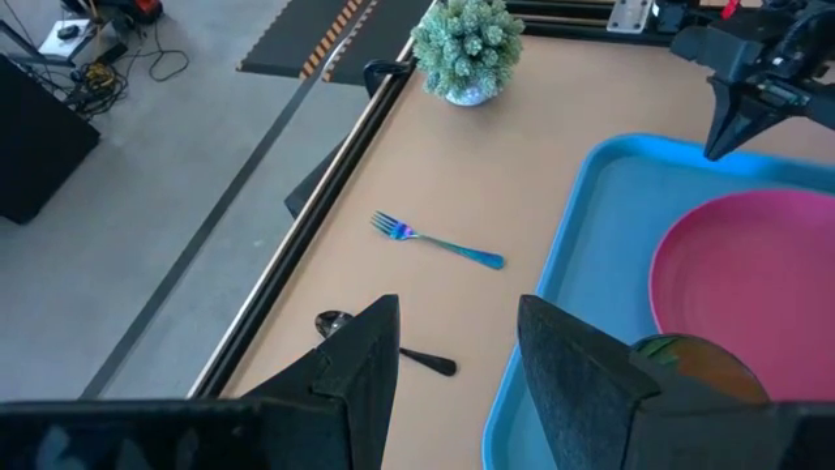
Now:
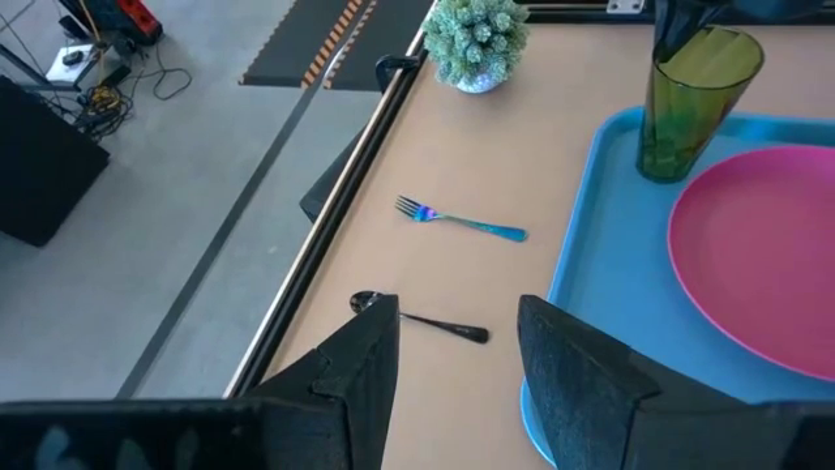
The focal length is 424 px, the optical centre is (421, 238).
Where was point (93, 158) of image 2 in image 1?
[83, 138]
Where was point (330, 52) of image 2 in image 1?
[331, 44]
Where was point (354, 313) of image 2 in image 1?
[320, 332]
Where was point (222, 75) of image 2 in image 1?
[220, 60]
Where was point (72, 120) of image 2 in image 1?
[63, 97]
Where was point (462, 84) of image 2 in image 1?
[450, 96]
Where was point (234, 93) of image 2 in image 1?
[231, 79]
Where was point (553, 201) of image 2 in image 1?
[536, 227]
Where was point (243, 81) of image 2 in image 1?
[241, 68]
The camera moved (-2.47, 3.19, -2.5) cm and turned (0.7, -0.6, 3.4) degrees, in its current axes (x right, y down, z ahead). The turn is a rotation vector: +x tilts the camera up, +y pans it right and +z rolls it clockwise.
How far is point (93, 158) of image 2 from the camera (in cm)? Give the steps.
Match in image 1: (83, 138)
Lens distortion: small
Corrected for the turn = (83, 138) rotated by (-0.7, 0.6, -3.4) degrees = (86, 164)
Disparity in x = 86 − 93 = -7 px, too small to triangulate
Depth ≈ 255.7 cm
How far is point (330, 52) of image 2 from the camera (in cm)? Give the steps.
Match in image 1: (331, 44)
Lens distortion: small
Corrected for the turn = (331, 44) rotated by (-0.7, 0.6, -3.4) degrees = (325, 56)
Disparity in x = 325 − 330 = -5 px, too small to triangulate
Depth ≈ 246.8 cm
